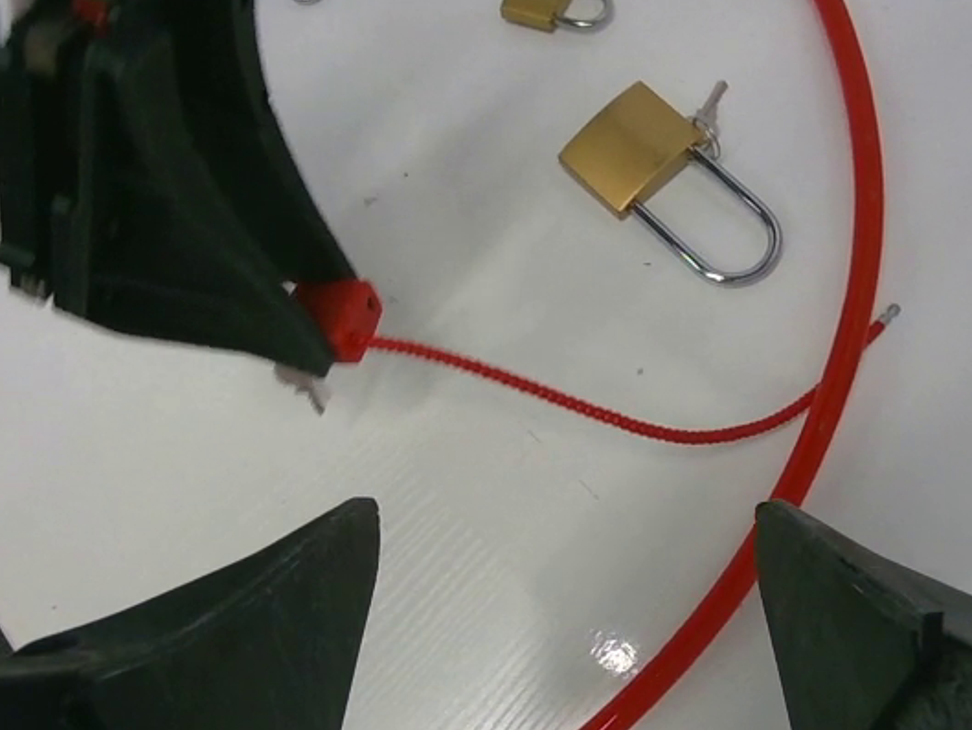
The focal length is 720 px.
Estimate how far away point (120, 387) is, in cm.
36.1
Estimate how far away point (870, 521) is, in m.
0.297
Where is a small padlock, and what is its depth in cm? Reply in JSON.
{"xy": [638, 144], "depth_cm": 34.7}
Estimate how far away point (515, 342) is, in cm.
34.1
